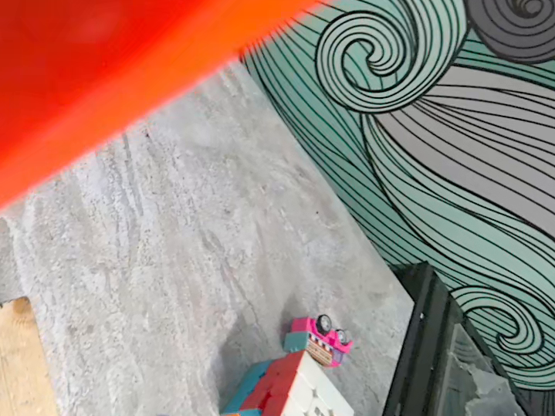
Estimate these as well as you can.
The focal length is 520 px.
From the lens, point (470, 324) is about 0.714 metres away.
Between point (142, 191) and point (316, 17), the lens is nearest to point (142, 191).
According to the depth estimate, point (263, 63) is 0.625 metres from the camera.
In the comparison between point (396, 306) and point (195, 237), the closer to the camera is point (195, 237).
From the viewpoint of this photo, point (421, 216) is 0.674 metres away.
